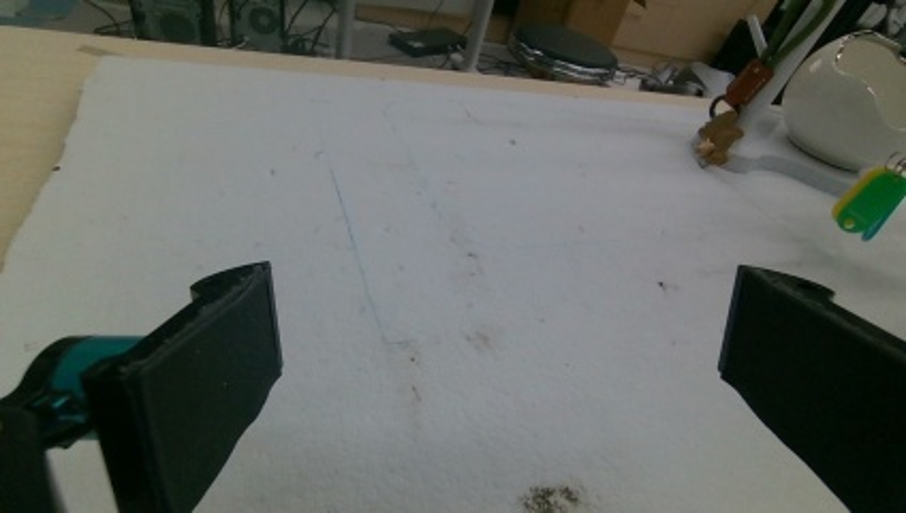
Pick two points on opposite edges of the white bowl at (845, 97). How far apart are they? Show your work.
Physical size: about 12.3 cm
Edge pixels: (844, 39), (844, 167)
Size in the image = 167 - 39 = 128 px
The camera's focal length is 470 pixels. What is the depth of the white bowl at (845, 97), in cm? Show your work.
Depth = focal length * physical size / size in the image = 470 * 12.3 / 128 = 45.2 cm
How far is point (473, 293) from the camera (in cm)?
23.0
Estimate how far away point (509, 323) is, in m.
0.22
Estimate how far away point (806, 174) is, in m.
0.44
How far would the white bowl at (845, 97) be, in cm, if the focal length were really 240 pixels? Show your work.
Depth = focal length * physical size / size in the image = 240 * 12.3 / 128 = 23.1 cm
